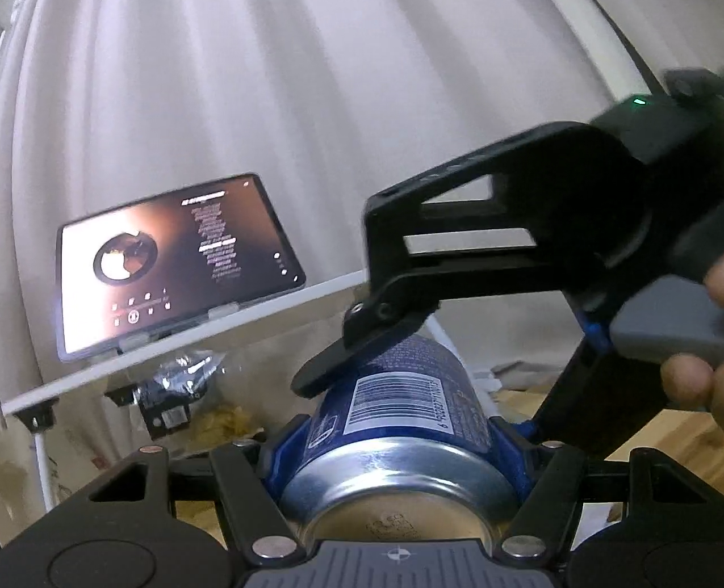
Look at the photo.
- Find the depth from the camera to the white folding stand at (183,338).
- 32.4 centimeters.
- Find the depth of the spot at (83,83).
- 71.2 centimeters.
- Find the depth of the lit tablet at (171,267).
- 37.3 centimeters.
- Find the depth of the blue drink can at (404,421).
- 9.9 centimeters.
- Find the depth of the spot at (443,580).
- 5.0 centimeters.
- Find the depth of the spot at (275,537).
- 6.2 centimeters.
